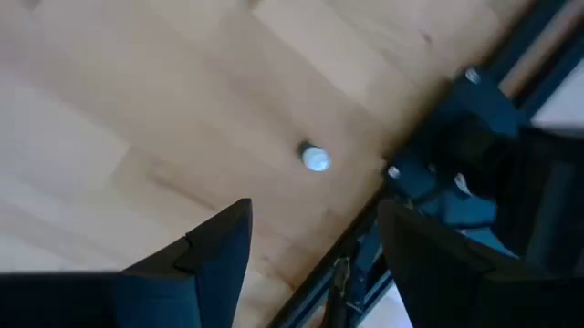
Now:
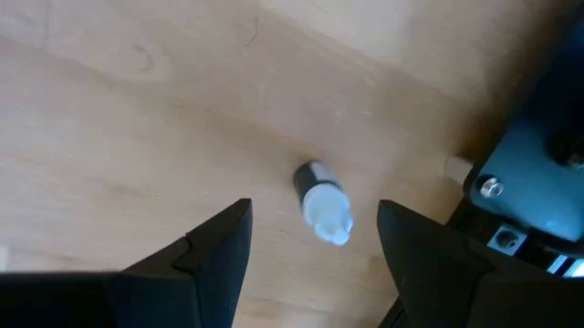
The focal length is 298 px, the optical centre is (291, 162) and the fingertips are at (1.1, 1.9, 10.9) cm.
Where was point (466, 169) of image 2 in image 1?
[384, 164]
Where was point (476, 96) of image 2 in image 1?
[396, 127]
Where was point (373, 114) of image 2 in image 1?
[344, 125]
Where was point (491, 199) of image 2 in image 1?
[393, 178]
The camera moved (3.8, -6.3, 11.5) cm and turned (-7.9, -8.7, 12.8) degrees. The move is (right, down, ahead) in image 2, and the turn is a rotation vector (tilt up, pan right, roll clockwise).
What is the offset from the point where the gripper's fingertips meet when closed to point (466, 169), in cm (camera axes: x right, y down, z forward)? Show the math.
In image 1: (384, 164)
Lens distortion: small
With the camera's turn undone = (384, 164) rotated by (7.9, 8.7, -12.8) degrees = (431, 94)
Parallax in y = 94 - 169 = -75 px
Pixels from centre = 94 - 162 = -68 px
Depth = (focal length × move down - pixels from centre × move ahead) / parallax = (298 × (-6.3) - (-68) × 11.5) / (-75) = (-1877.4 - (-782)) / (-75) = -1095.4 / (-75) = 14.6 cm
Right of the camera ≈ 8.7 cm
Down from the camera ≈ 0.4 cm
From the fingertips = (right, down, depth) - fingertips = (8.7, 0.4, 14.6) - (1.1, 1.9, 10.9) = (7.6, -1.5, 3.7) cm
Between the fingers? no
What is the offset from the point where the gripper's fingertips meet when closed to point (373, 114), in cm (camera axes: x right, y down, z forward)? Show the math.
In image 1: (344, 125)
Lens distortion: small
With the camera's turn undone = (344, 125) rotated by (7.9, 8.7, -12.8) degrees = (379, 63)
Parallax in y = 63 - 114 = -51 px
Pixels from centre = 63 - 162 = -99 px
Depth = (focal length × move down - pixels from centre × move ahead) / parallax = (298 × (-6.3) - (-99) × 11.5) / (-51) = (-1877.4 - (-1138.5)) / (-51) = -738.9 / (-51) = 14.5 cm
Right of the camera = (x - centre x) × depth / focal length = (373 - 291) × 14.5 / 298 = 4.0 cm
Down from the camera = (y - centre y) × depth / focal length = (114 - 162) × 14.5 / 298 = -2.3 cm
From the fingertips = (right, down, depth) - fingertips = (4.0, -2.3, 14.5) - (1.1, 1.9, 10.9) = (2.9, -4.2, 3.6) cm
Between the fingers? no
